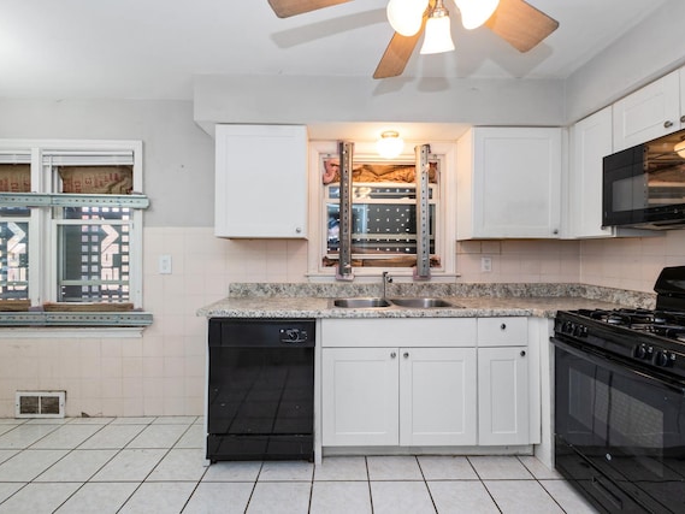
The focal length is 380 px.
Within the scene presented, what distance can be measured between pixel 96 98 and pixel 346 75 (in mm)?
1794

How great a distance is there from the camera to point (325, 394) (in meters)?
2.10

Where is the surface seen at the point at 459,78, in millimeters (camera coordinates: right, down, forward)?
(715, -1094, 2365)

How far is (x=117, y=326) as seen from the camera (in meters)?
2.67

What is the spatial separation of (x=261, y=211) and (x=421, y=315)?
1.14 m

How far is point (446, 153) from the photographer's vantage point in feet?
9.14

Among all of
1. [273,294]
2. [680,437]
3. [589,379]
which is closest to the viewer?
[680,437]

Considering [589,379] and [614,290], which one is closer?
[589,379]

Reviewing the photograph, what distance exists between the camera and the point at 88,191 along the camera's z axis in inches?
107

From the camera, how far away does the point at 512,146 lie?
2.44 m

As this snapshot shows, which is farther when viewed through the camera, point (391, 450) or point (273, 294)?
point (273, 294)

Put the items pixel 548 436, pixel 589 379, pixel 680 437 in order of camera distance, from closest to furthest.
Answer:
pixel 680 437, pixel 589 379, pixel 548 436

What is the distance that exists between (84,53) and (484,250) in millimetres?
2779

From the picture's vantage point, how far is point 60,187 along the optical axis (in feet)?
8.99

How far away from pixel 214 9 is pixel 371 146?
1350 millimetres

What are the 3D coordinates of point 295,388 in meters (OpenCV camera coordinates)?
(-0.26, 0.71, 2.07)

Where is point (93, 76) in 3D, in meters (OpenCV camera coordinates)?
(-1.56, -1.13, 2.37)

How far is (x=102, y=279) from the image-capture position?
274 cm

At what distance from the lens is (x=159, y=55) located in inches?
83.9

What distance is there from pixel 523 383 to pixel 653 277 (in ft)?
3.08

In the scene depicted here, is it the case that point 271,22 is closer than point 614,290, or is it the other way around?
point 271,22

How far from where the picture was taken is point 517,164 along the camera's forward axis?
2442 mm

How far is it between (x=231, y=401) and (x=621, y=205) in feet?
7.40
